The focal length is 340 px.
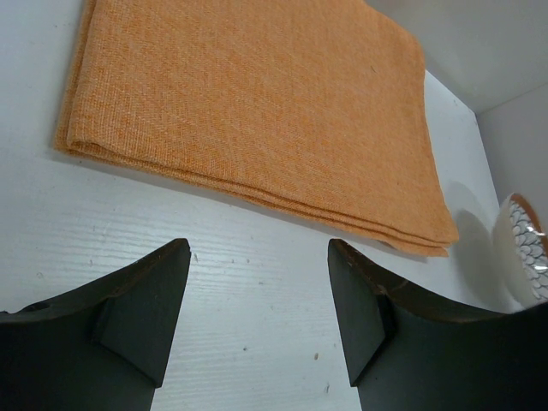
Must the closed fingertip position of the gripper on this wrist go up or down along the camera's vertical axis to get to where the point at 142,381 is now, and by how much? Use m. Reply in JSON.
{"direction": "down", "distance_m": 0.033}

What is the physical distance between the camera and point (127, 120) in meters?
0.20

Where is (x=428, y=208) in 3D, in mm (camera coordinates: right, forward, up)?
(199, 436, 2)

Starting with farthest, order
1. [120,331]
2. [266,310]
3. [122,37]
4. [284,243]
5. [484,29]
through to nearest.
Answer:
[484,29] → [284,243] → [266,310] → [122,37] → [120,331]

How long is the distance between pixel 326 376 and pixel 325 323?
42 mm

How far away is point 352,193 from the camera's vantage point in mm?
334

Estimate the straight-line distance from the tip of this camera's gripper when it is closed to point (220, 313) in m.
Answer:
0.10

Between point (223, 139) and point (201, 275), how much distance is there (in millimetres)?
101

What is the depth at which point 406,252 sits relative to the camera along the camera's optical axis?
40.5cm

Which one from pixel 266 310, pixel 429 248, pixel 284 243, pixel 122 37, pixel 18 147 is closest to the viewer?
pixel 18 147

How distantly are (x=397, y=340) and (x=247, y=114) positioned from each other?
24.8 centimetres

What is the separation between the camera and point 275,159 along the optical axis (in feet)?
0.94

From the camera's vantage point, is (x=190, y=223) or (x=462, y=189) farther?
(x=462, y=189)

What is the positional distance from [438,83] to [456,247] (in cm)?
35.4

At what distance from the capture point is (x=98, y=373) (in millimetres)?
72

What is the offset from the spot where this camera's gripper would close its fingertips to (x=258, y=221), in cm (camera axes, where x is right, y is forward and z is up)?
(-0.9, 12.4, 0.7)

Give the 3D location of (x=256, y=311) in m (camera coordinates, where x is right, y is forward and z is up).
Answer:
(-0.015, 0.249, -0.075)

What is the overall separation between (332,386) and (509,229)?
13.94 inches

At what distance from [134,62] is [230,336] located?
195 mm

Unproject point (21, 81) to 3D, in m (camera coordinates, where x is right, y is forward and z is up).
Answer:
(-0.148, 0.193, 0.075)

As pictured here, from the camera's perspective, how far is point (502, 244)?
0.47 meters

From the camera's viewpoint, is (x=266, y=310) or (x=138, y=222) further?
(x=266, y=310)

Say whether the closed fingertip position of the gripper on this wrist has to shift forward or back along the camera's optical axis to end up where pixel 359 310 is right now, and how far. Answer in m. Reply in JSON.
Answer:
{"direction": "back", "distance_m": 0.049}

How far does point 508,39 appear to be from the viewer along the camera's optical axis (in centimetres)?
60.1

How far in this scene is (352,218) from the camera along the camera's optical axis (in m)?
0.32

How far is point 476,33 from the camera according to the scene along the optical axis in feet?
1.93

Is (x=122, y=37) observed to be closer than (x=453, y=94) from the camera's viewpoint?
Yes
